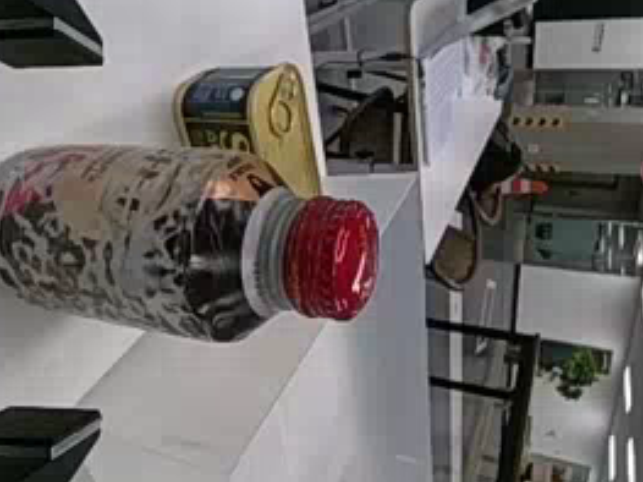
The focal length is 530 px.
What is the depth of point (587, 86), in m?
8.806
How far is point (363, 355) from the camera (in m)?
0.509
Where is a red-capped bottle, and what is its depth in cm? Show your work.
Position in the image: (157, 241)
Edge pixels: (169, 331), (200, 150)
Span in pixels = sqrt((200 - 169)**2 + (331 - 150)**2) = 184 px
Physical span ~ 5.8 cm
Depth = focal length * physical span / span in pixels = 530 * 5.8 / 184 = 16.7 cm
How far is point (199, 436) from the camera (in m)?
0.199
